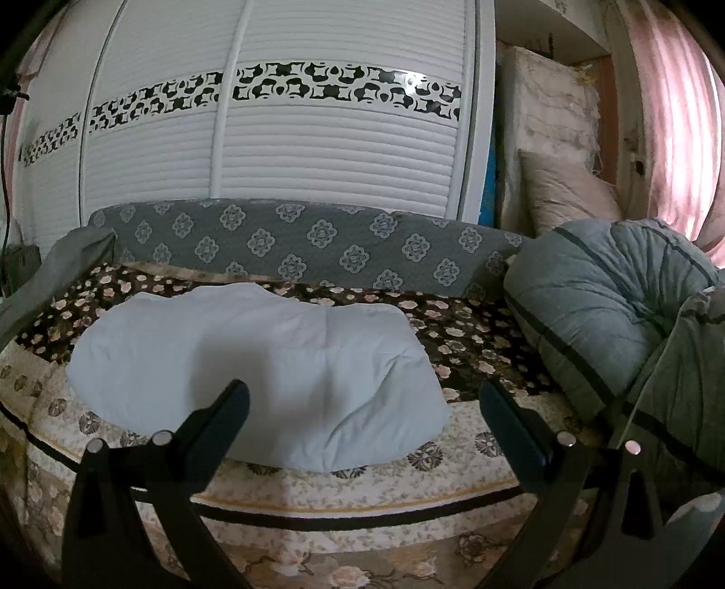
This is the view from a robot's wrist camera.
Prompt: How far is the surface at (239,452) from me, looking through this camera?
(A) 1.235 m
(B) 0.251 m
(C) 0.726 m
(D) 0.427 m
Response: B

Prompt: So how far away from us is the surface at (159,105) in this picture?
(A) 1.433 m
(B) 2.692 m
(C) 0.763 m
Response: C

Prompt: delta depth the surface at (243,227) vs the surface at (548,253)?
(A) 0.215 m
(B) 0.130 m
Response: A

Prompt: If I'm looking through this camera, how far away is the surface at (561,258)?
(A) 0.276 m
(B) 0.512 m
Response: B

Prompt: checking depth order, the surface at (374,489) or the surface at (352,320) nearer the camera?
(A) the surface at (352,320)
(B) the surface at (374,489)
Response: B

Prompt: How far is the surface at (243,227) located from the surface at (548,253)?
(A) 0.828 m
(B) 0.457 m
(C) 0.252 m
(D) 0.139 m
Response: A

